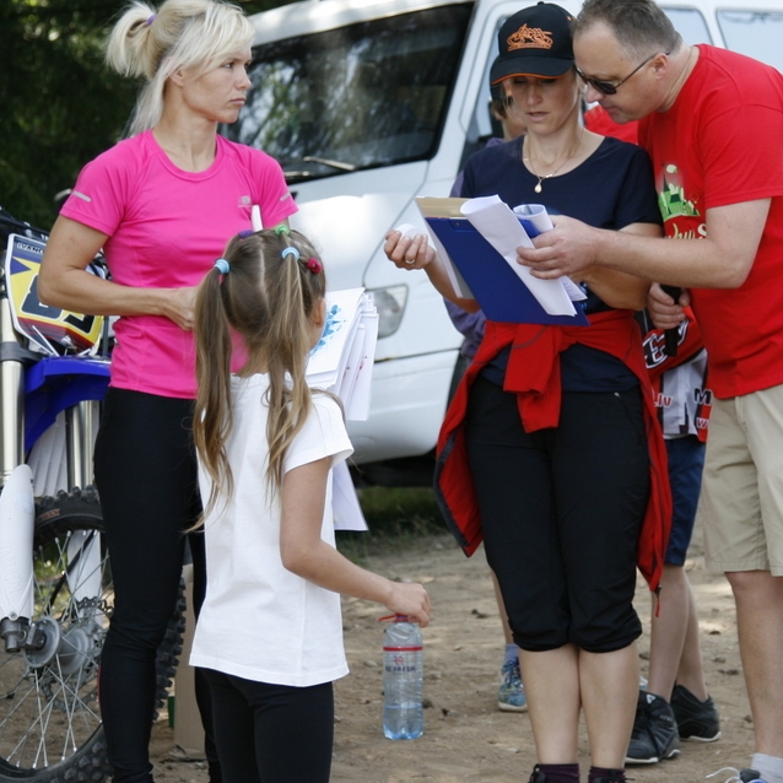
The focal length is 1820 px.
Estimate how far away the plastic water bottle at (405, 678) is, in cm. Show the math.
Endpoints: (403, 619), (403, 739)
True size ≈ 36.1 cm
Size in pixels = 739 − 619 = 120 px
Distance = focal length × true size ÷ size in pixels = 1820 × 36.1 ÷ 120 = 547.5 cm
